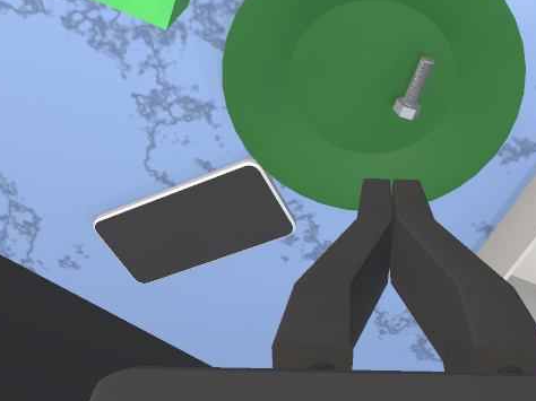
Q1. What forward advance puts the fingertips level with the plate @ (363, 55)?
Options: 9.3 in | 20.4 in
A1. 9.3 in

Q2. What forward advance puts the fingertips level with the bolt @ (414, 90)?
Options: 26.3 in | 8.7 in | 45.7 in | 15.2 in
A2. 8.7 in

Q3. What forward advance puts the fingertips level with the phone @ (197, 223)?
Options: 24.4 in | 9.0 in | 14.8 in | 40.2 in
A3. 9.0 in

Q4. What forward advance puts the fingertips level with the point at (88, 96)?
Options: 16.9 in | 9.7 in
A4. 9.7 in

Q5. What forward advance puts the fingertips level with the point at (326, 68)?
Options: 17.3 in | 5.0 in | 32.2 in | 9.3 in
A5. 9.3 in

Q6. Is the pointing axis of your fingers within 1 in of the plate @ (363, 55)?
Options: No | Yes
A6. No

